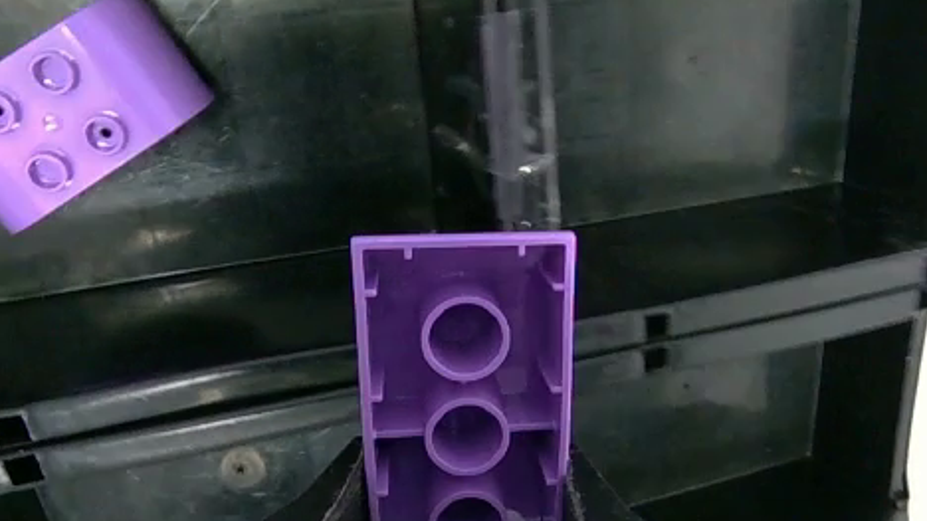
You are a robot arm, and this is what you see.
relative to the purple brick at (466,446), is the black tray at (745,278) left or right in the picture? right
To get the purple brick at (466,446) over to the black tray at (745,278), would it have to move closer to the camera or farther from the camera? farther
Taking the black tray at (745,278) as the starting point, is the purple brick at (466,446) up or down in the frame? down
